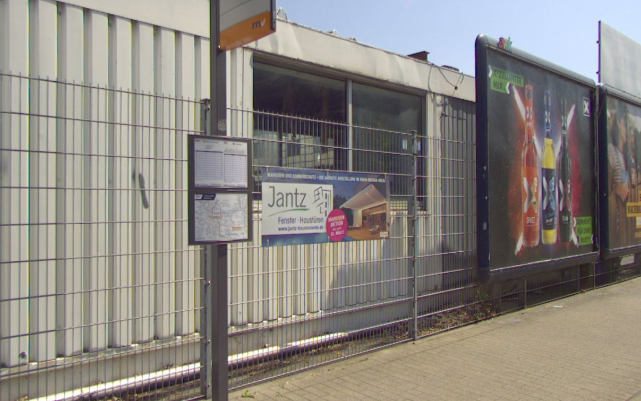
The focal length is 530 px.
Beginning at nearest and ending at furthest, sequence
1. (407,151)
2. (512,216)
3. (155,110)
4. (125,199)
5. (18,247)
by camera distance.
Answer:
(18,247), (125,199), (155,110), (407,151), (512,216)

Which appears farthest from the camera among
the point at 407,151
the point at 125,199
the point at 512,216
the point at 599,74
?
the point at 599,74

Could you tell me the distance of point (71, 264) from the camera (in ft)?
11.5

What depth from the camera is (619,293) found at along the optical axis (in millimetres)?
8590

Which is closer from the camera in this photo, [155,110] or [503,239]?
[155,110]

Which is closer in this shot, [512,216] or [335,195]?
[335,195]

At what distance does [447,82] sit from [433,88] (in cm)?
34

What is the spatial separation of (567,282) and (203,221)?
22.5 ft

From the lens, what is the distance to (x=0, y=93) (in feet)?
10.4

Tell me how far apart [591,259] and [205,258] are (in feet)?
21.8

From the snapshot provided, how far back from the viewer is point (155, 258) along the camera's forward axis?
3977 millimetres

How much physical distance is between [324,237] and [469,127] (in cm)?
366

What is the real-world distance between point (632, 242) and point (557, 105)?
3.73m

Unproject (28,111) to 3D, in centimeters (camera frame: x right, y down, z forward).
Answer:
(-187, -55, 320)

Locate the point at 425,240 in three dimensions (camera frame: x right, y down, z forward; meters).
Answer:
(1.21, 0.46, 6.40)

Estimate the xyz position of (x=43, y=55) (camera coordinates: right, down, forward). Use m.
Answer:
(-1.88, -0.95, 3.40)

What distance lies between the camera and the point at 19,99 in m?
3.27

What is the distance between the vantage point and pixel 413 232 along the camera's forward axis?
18.0 ft

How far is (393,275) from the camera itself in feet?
20.0

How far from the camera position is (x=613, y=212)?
9.55m

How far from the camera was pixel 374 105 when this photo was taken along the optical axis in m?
8.91

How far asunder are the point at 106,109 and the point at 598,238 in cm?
897
